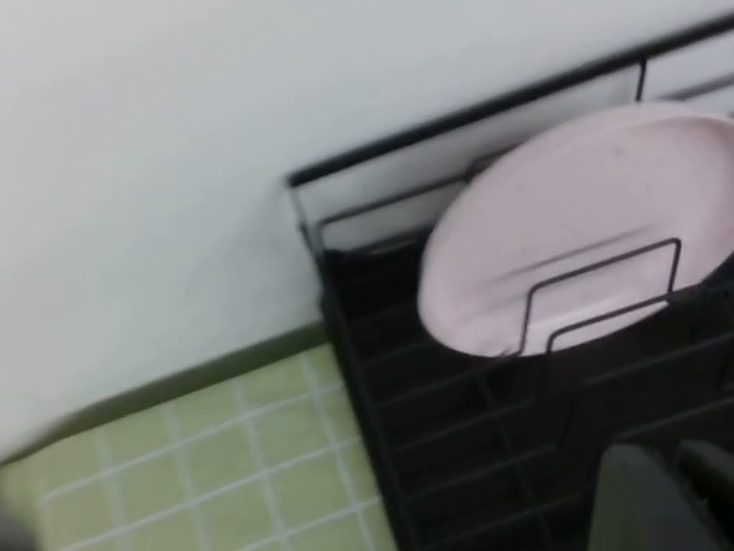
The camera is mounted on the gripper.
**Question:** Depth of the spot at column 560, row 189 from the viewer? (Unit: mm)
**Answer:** 438

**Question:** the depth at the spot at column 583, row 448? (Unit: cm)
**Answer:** 49.2

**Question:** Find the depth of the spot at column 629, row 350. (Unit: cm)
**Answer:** 51.6

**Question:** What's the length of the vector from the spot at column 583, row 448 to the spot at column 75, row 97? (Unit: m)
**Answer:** 0.331

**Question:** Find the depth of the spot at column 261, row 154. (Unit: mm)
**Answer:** 449

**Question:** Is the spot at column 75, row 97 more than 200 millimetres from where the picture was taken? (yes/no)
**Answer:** Yes

